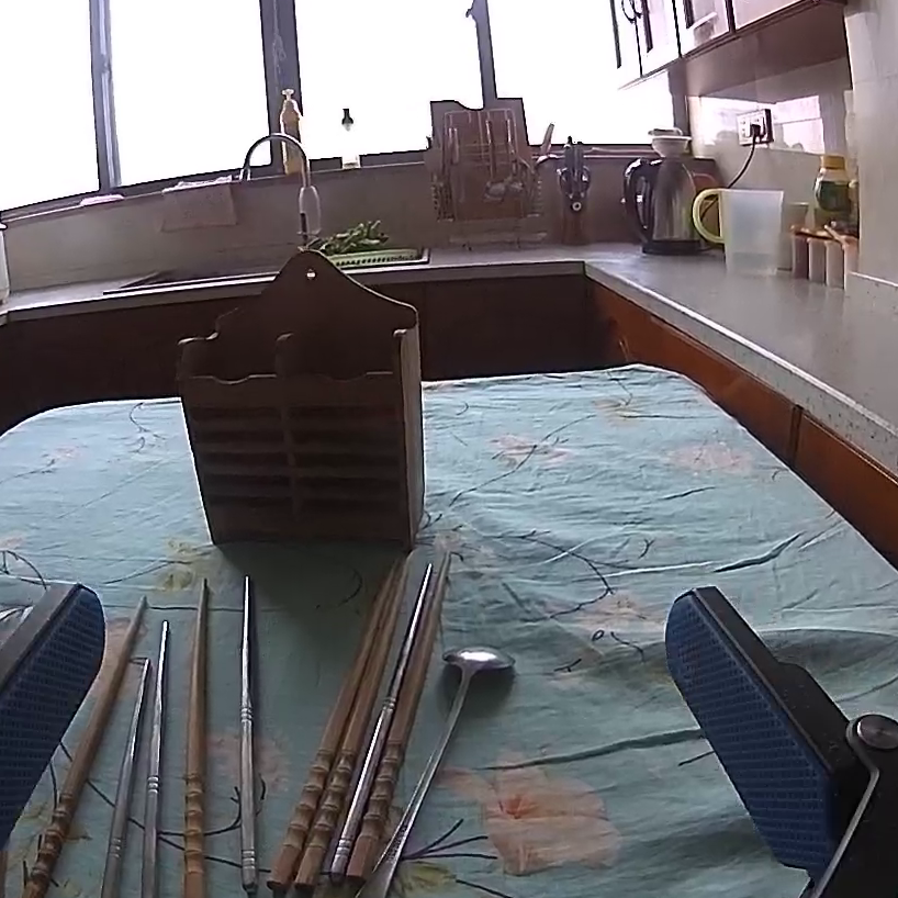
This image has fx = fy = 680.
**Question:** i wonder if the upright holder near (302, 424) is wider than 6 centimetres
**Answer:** yes

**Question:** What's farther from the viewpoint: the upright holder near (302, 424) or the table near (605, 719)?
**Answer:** Looks like the upright holder.

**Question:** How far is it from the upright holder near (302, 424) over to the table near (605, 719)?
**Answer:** It's about 0.231 metres.

